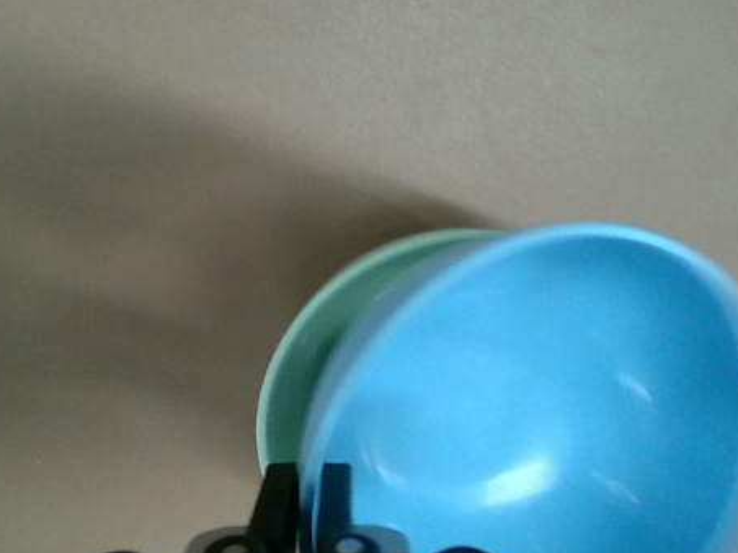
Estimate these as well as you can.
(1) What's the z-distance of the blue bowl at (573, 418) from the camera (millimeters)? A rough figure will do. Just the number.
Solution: 188
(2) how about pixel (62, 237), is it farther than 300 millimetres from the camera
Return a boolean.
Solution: False
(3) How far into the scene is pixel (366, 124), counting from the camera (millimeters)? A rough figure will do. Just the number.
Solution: 230
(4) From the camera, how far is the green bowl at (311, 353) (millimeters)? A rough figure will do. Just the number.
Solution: 197
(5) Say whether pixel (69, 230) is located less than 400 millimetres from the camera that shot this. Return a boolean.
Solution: True
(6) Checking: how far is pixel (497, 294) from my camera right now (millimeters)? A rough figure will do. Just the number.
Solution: 179
